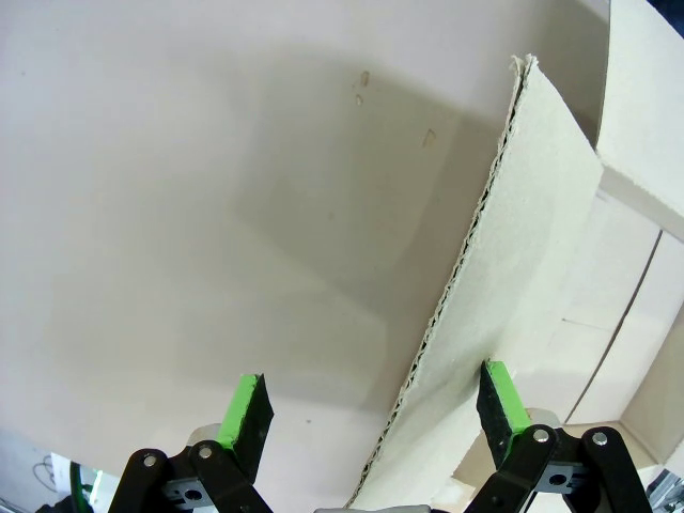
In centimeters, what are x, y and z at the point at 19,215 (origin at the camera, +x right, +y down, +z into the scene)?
(-24.4, -3.6, 22.0)

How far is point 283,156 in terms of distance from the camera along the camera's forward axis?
23.8 cm

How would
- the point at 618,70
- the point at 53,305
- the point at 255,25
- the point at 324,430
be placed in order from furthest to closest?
1. the point at 324,430
2. the point at 53,305
3. the point at 255,25
4. the point at 618,70

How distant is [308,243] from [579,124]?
0.233m

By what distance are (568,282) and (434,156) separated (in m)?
0.170

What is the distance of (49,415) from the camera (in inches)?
11.16

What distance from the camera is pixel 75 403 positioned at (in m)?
0.282

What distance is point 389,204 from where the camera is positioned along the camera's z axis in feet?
0.849

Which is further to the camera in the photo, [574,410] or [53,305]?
[574,410]

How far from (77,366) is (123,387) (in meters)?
0.046

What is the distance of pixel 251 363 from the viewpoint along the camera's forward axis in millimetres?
288

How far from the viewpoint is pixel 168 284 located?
10.10 inches

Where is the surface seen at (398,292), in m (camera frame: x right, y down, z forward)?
(0.041, 0.022, 0.283)

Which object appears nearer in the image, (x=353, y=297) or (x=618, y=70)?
(x=618, y=70)

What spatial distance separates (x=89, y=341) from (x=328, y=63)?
0.902 feet

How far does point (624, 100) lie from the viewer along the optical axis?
159 mm

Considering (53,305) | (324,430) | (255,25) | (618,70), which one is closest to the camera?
(618,70)

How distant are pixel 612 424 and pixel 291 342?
441mm

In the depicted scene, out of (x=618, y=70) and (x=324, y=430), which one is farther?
(x=324, y=430)

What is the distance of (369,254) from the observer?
270mm

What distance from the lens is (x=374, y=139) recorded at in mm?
242

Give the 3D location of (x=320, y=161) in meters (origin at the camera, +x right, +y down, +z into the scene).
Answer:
(-0.014, -0.064, 0.242)

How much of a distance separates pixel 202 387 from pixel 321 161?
200mm
